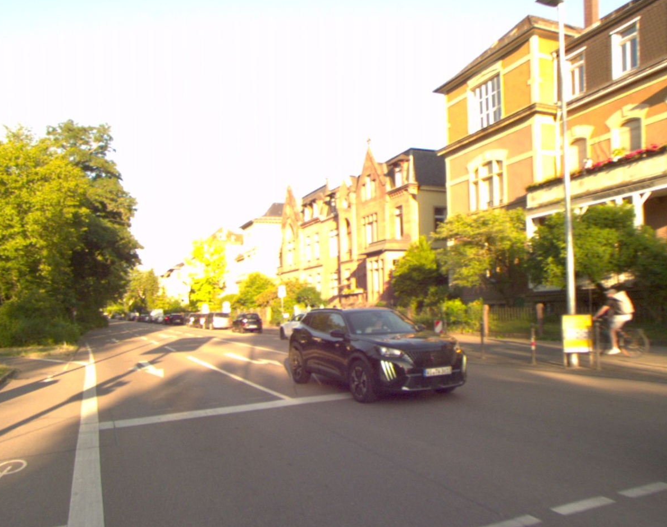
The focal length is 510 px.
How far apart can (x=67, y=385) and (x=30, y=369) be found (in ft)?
17.6

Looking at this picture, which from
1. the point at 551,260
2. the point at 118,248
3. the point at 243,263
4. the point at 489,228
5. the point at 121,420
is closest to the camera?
the point at 121,420

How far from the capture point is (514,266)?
25735 millimetres

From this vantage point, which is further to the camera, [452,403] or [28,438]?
[452,403]

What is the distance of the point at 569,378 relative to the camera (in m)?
11.3

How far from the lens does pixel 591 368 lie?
38.9 ft

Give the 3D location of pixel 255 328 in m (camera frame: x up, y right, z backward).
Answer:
(-4.60, -5.56, -35.29)

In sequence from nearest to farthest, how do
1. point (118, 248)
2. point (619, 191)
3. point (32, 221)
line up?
point (619, 191), point (32, 221), point (118, 248)

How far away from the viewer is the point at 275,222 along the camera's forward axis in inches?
2808

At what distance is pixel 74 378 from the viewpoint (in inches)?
545

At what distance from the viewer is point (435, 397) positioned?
870 centimetres

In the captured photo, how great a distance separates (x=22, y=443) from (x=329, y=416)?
437cm

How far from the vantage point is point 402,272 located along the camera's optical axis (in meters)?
33.8

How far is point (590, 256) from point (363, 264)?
26.8 m

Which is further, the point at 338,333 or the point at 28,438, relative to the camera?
the point at 338,333

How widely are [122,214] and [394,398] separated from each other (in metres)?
43.1

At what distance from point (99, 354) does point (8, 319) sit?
752 cm

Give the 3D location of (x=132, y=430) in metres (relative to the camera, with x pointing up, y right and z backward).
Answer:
(-2.47, -3.00, -7.19)

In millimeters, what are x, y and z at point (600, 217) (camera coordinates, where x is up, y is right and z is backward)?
(1531, 9390, -18878)

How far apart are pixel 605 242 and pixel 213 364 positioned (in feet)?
44.6

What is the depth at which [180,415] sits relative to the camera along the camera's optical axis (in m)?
8.23

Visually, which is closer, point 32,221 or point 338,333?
point 338,333

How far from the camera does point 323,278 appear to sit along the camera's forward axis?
169ft
